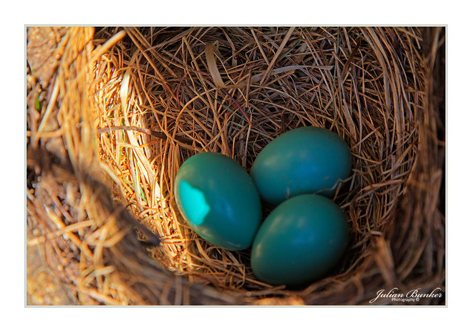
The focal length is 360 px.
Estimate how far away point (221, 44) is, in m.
0.123
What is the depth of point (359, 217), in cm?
10.2
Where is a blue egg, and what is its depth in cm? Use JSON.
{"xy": [301, 164], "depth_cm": 9.9}
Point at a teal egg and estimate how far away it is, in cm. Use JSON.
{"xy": [219, 200], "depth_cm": 9.5}
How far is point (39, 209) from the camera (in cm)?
8.2
